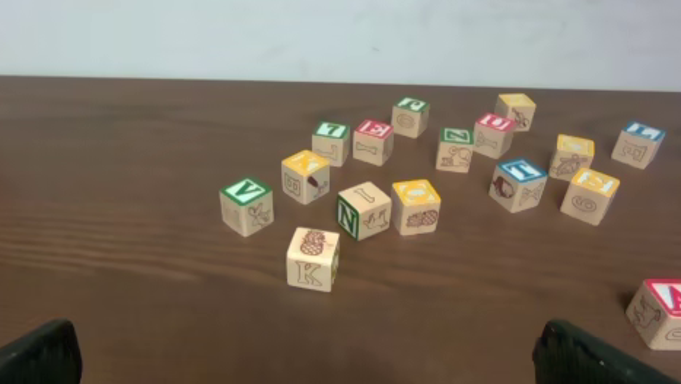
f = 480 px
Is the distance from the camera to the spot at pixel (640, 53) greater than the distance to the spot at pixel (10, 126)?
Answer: yes
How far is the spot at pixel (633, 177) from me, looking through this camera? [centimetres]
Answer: 45.1 centimetres
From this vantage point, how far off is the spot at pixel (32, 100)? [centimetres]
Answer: 54.9 centimetres
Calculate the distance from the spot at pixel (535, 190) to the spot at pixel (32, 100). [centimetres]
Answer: 56.8 centimetres
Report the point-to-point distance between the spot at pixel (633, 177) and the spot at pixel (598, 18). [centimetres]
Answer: 22.3 centimetres
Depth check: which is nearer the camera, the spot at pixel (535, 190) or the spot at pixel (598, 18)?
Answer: the spot at pixel (535, 190)
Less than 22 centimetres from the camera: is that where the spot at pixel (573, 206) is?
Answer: no
